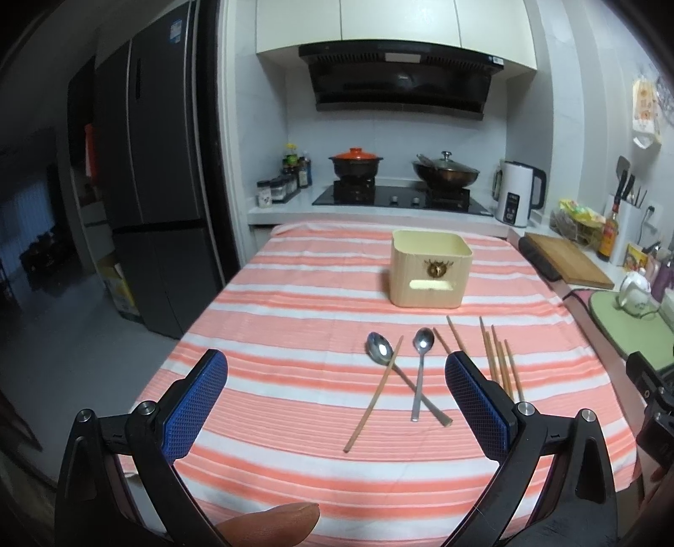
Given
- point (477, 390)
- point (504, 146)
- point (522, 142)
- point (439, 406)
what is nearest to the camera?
point (477, 390)

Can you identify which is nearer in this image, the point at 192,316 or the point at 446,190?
the point at 446,190

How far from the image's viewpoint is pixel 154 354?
132.1cm

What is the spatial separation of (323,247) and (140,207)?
979 mm

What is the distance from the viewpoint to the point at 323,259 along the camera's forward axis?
711 millimetres

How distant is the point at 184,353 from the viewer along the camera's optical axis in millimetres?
413

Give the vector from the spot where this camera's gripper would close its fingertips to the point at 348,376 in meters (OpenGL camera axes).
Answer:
(0.022, -0.115, -0.247)

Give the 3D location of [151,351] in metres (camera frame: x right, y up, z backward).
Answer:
(-1.195, -0.474, -1.340)

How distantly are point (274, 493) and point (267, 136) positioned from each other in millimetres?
1262

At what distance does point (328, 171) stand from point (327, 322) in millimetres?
1134

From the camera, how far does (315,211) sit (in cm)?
94.6

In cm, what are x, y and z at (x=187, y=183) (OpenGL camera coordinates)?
(-59.7, 38.4, -88.4)

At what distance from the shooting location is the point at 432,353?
40.6 centimetres

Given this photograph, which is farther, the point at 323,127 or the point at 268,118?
the point at 323,127

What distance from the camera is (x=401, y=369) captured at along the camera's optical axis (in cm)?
38.2

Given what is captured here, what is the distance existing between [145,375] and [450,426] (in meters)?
1.603

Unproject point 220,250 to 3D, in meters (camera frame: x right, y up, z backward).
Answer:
(-0.469, 0.115, -1.000)

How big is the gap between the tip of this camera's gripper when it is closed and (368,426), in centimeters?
23.6

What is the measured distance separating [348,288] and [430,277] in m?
0.188

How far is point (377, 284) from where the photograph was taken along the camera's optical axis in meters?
0.598

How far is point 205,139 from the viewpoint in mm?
763

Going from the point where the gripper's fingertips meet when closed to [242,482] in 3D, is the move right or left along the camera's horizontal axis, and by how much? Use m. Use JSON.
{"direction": "left", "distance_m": 0.109}

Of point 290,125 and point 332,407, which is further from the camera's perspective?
point 290,125

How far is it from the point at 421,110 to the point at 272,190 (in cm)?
88.8

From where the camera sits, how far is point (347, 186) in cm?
110.5

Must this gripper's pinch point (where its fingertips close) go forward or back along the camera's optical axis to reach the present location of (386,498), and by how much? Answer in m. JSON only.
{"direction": "forward", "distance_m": 0.076}

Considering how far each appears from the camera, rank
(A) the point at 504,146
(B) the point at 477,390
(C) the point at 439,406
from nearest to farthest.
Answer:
(B) the point at 477,390 → (C) the point at 439,406 → (A) the point at 504,146
